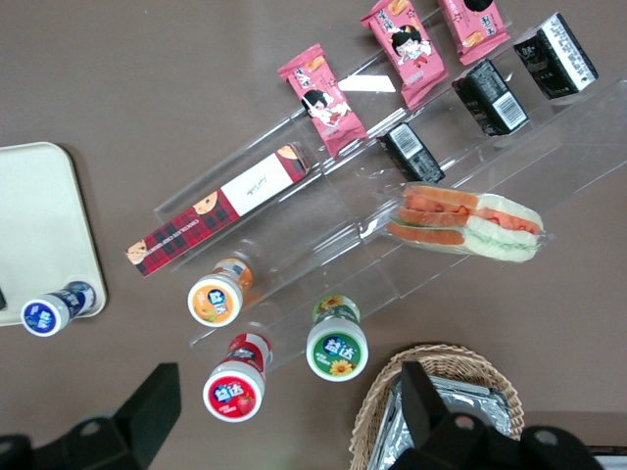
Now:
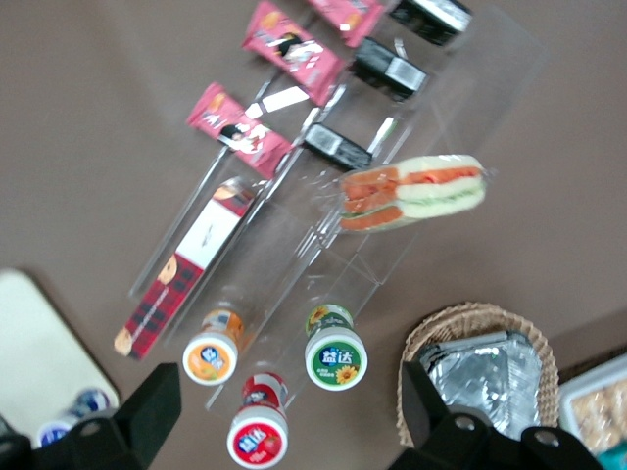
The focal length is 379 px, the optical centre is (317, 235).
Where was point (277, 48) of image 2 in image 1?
[391, 36]
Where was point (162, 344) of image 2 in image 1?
[170, 269]
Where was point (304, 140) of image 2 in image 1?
[385, 134]
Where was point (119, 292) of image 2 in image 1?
[145, 204]
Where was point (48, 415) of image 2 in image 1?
[37, 290]
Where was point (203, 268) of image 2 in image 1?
[239, 215]
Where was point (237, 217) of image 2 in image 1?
[290, 181]
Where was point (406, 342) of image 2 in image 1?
[391, 359]
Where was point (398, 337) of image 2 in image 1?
[385, 352]
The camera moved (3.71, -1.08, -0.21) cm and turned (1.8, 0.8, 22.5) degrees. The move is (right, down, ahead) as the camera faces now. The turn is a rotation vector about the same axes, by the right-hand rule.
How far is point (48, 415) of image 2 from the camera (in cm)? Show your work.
In image 1: (37, 290)
Lens distortion: small
Corrected for the turn = (37, 290) rotated by (-1.8, -0.8, -22.5) degrees = (72, 409)
Disparity in x = 72 - 48 = 24 px
Pixels from centre = 72 - 317 = -245 px
Depth = (focal length * move right - pixels from centre * move ahead) / disparity = (379 * 3.71 - (-245) * (-0.21)) / 24 = (1406.09 - 51.45) / 24 = 1354.64 / 24 = 56.4 cm
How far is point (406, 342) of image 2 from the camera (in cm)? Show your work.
In image 1: (391, 359)
Lens distortion: small
Corrected for the turn = (391, 359) rotated by (-1.8, -0.8, -22.5) degrees = (431, 334)
Disparity in x = 431 - 406 = 25 px
Pixels from centre = 431 - 317 = 114 px
Depth = (focal length * move right - pixels from centre * move ahead) / disparity = (379 * 3.71 - 114 * (-0.21)) / 25 = (1406.09 - (-23.94)) / 25 = 1430.03 / 25 = 57.2 cm
